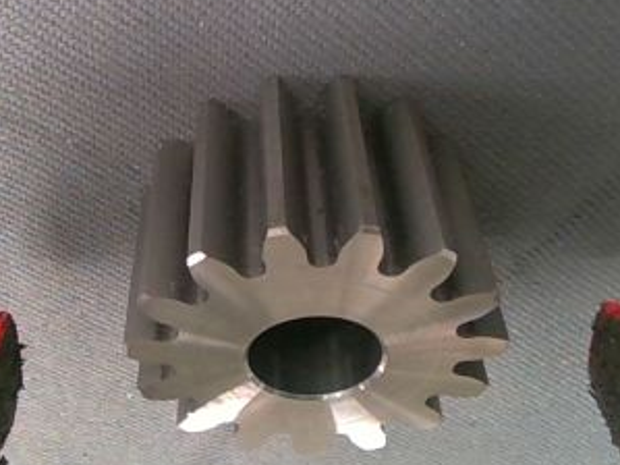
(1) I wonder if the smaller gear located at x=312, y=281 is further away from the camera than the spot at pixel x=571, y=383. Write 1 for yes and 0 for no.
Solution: 0
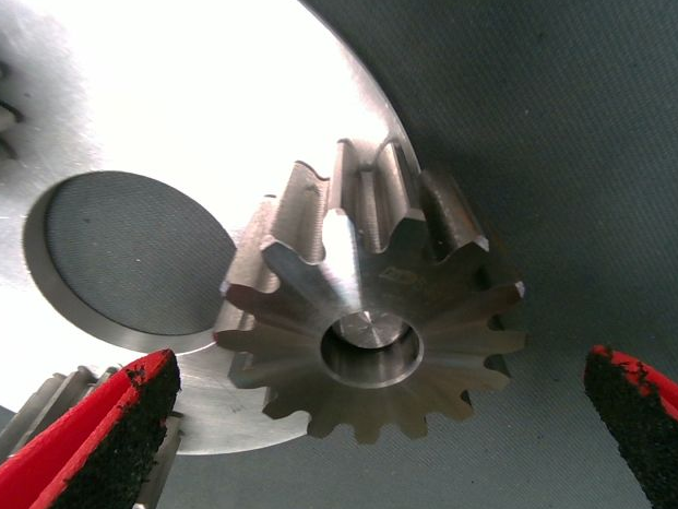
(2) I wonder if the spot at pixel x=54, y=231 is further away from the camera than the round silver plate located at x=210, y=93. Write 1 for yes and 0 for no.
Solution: 1
